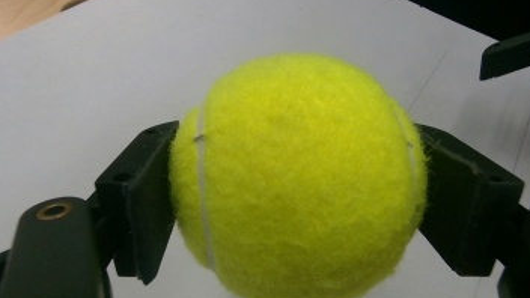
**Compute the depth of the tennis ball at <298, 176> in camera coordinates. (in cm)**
5.5cm

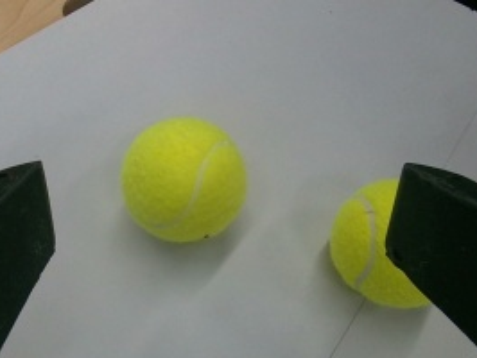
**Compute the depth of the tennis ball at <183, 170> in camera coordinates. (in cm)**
17.9cm

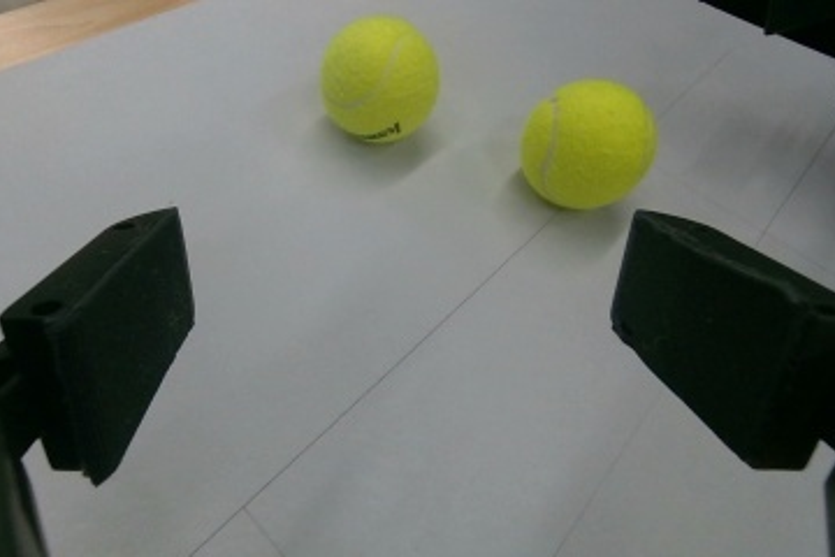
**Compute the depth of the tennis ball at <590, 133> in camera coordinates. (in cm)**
23.8cm

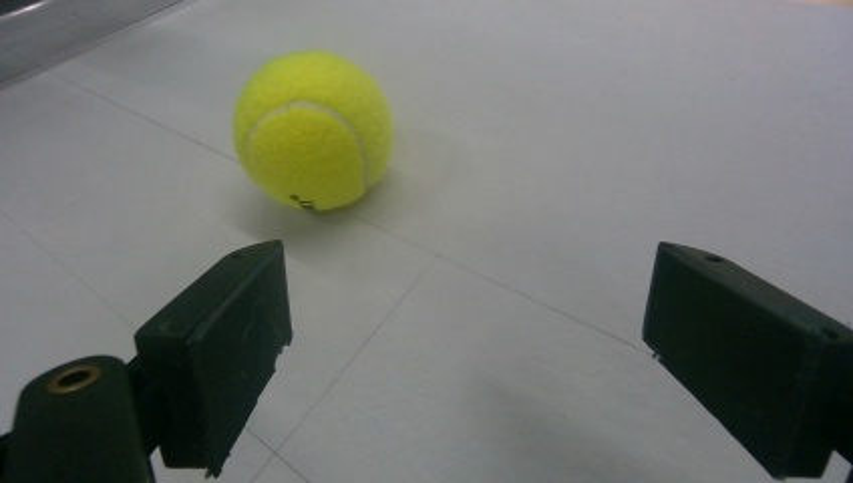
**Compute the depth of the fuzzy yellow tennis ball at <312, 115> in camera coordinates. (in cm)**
16.1cm

